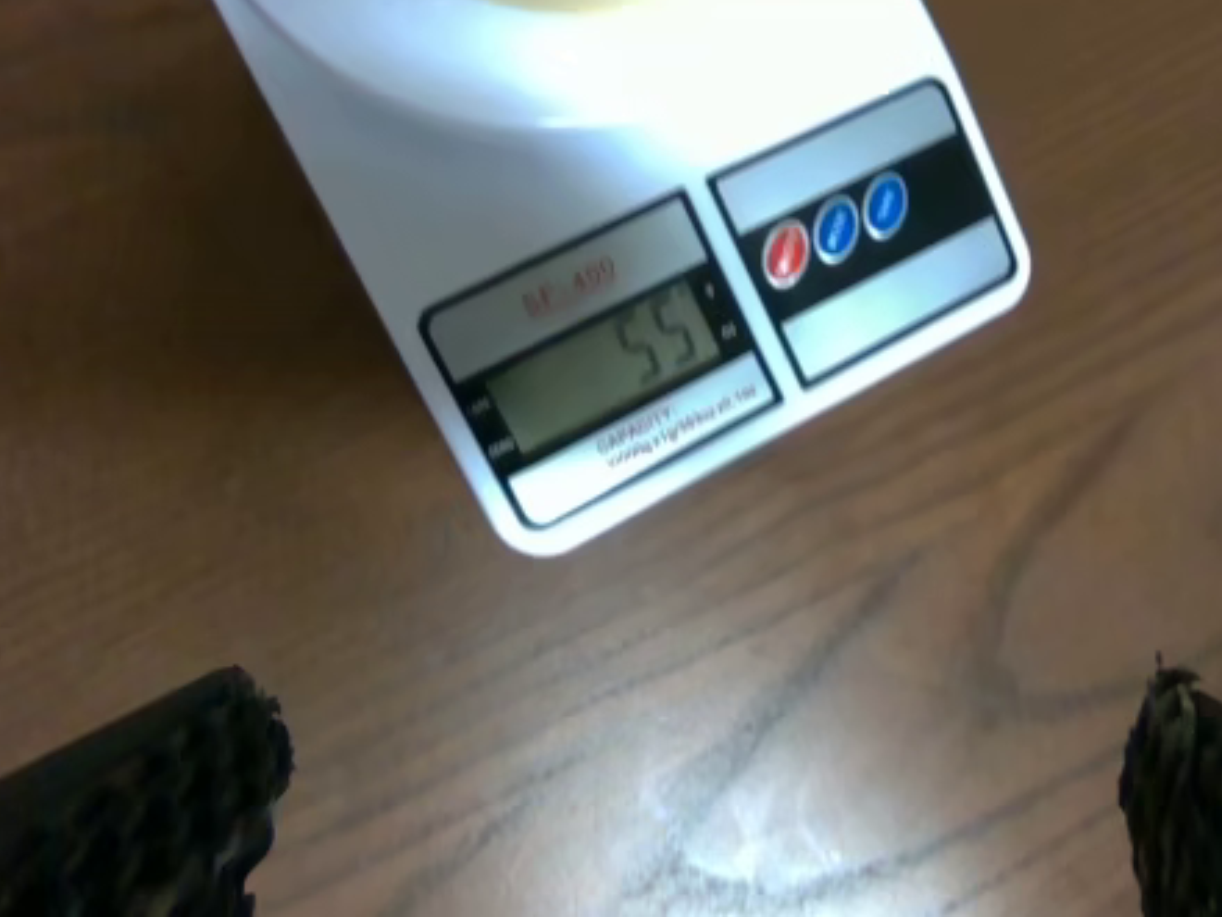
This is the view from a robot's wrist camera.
The scale at (665,198) sits 208 mm from the camera.
For the display at (640,348), the width is 19 mm.
In the real world, the longest dimension of the display at (640,348) is about 51 mm.
Straight-line distance, the scale at (665,198) to the display at (640,348): 35 mm.
The range from the camera to the display at (640,348) is 208 mm.
